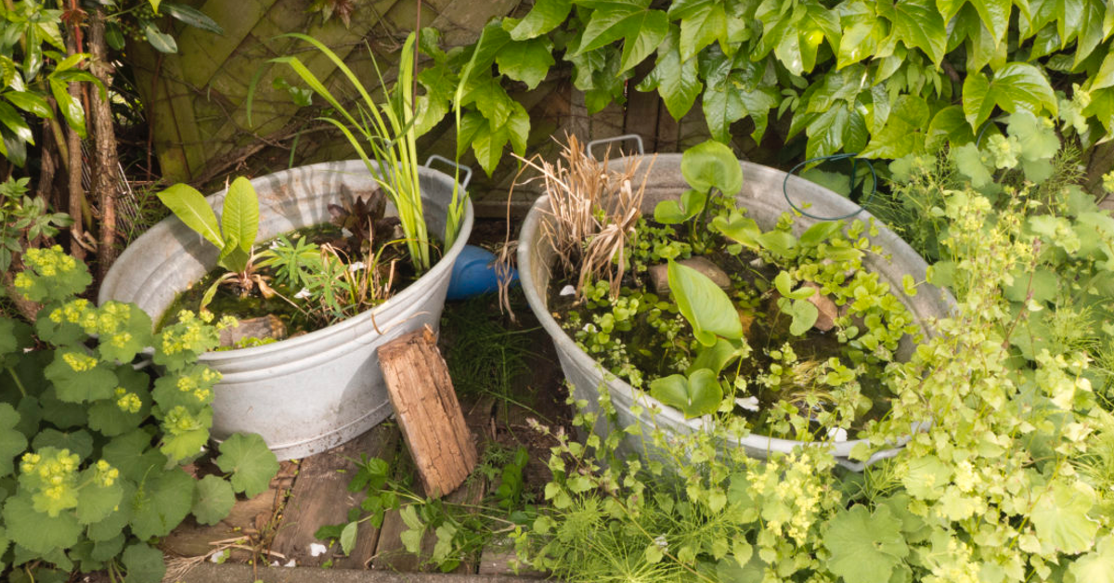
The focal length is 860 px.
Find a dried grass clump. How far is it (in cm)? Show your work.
Location: (589, 212)
Endpoints: (574, 136), (612, 295)
Apparent span = √((612 - 574)² + (295 - 136)²) = 163 px
Actual span ≈ 31.3 cm
Distance from the camera = focal length × actual span / apparent span = 860 × 31.3 / 163 = 165.1 cm
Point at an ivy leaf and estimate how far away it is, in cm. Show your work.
Location: (1006, 92)
Endpoints: (963, 98), (1051, 86)
Apparent span = √((1051 - 963)² + (98 - 86)²) = 89 px
Actual span ≈ 16.6 cm
Distance from the camera = focal length × actual span / apparent span = 860 × 16.6 / 89 = 160.4 cm
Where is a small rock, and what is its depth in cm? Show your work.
Location: (693, 263)
Endpoints: (650, 277), (725, 272)
Apparent span = √((725 - 650)² + (277 - 272)²) = 75 px
Actual span ≈ 15.1 cm
Distance from the camera = focal length × actual span / apparent span = 860 × 15.1 / 75 = 173.1 cm
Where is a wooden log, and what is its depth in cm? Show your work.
Location: (429, 410)
Endpoints: (405, 337), (451, 490)
Apparent span = √((451 - 405)² + (490 - 337)²) = 160 px
Actual span ≈ 30.0 cm
Distance from the camera = focal length × actual span / apparent span = 860 × 30.0 / 160 = 161.2 cm
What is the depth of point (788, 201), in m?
1.706
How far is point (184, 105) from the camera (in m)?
1.930
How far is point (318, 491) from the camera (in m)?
1.693
